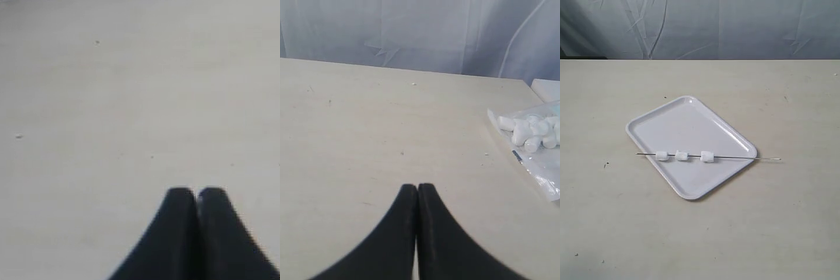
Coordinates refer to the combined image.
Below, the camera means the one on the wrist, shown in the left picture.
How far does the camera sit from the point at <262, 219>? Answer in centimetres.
33.3 centimetres
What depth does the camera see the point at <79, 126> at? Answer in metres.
0.463 metres
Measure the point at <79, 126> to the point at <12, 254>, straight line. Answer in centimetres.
13.1 centimetres
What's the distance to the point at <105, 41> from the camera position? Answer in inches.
22.7 inches
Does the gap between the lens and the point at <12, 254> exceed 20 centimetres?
yep
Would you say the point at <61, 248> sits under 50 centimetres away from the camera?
yep
